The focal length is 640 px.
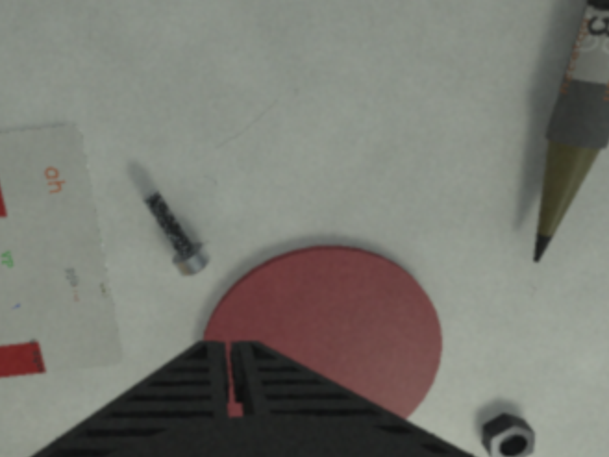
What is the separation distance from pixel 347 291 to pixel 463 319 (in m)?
0.046

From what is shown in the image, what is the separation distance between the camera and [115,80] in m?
0.186

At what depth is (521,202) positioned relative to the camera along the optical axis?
0.225 m

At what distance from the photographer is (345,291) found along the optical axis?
22.1 centimetres

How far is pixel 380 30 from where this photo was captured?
19.6 cm

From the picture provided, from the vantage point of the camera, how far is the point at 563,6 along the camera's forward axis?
0.204 meters

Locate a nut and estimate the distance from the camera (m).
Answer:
(511, 444), 0.259 m

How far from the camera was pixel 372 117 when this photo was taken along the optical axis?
0.205 meters

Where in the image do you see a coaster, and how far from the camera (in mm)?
(337,322), 225 mm

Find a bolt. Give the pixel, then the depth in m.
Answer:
[176, 237], 0.199 m

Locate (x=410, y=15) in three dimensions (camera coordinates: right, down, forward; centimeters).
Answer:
(2.9, -6.1, 19.6)

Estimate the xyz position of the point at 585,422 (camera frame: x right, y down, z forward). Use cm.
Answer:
(10.6, 7.5, 26.5)

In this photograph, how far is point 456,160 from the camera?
0.706 ft

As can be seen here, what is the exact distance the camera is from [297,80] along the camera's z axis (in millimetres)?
196

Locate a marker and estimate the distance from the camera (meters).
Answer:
[593,89], 0.198 meters
